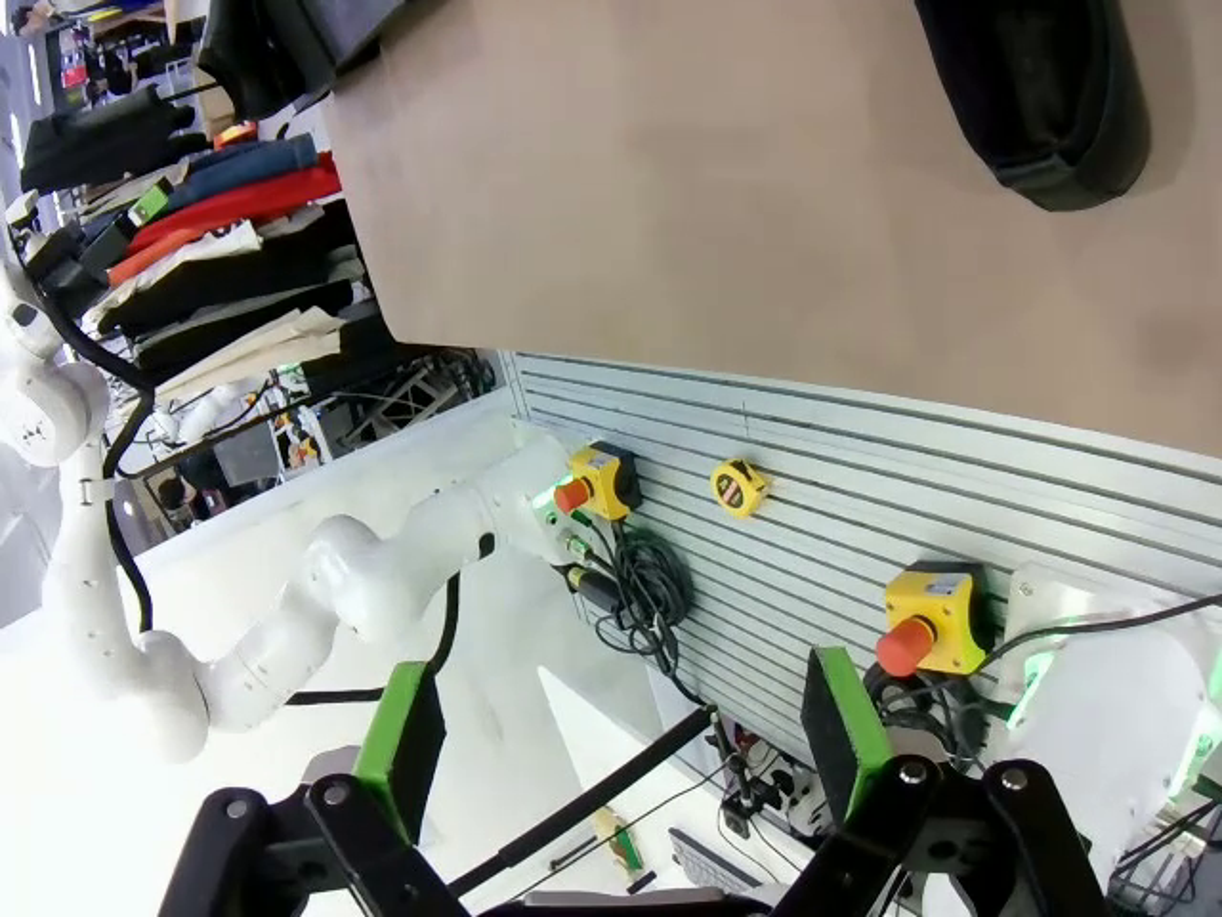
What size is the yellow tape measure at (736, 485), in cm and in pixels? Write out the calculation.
True size ≈ 5.7 cm
Edge pixels: (718, 467), (756, 504)
Size in the image = √((756 - 718)² + (504 - 467)²) = 53 px
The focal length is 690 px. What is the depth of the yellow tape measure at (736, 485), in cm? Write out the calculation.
Depth = focal length × true size / size in the image = 690 × 5.7 / 53 = 74.2 cm
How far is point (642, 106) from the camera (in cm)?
41.7
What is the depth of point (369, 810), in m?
0.10
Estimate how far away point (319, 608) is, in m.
0.84
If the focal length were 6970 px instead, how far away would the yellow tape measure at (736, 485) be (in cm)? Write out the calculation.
Depth = focal length × true size / size in the image = 6970 × 5.7 / 53 = 749.6 cm
